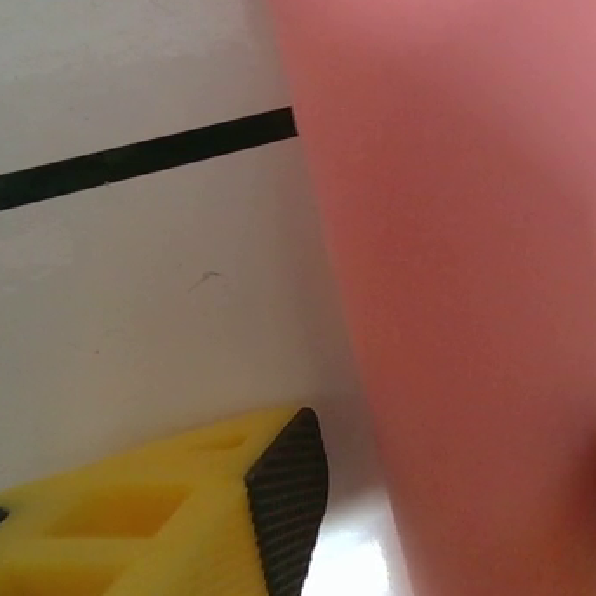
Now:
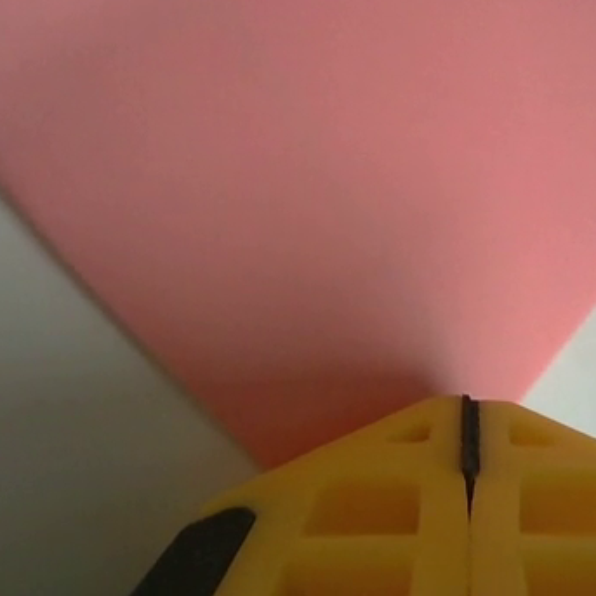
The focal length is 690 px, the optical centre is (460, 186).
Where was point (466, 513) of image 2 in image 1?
on the gripper
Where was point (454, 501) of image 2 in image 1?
on the gripper
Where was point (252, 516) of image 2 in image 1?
on the gripper
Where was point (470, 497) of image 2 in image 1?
on the gripper
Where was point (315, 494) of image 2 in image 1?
on the gripper
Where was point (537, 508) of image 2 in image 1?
on the gripper
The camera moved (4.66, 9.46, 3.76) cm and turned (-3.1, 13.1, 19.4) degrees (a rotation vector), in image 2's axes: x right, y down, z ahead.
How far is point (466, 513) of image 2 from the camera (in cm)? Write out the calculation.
In image 1: it moves with the camera, so can't triangulate
Depth: about 6.4 cm
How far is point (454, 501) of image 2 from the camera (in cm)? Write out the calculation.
In image 1: it moves with the camera, so can't triangulate
Depth: about 6.6 cm
